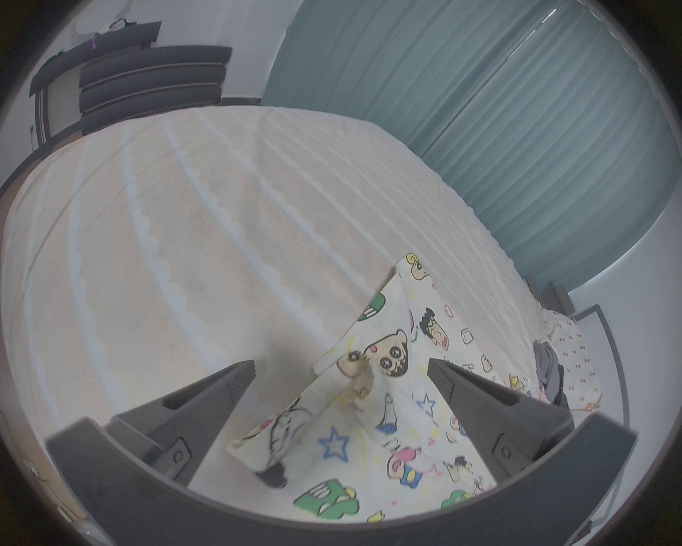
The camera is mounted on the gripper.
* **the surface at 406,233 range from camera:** 325 millimetres
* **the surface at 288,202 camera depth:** 223 millimetres
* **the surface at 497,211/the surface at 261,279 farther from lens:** The surface at 497,211
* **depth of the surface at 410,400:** 142 millimetres
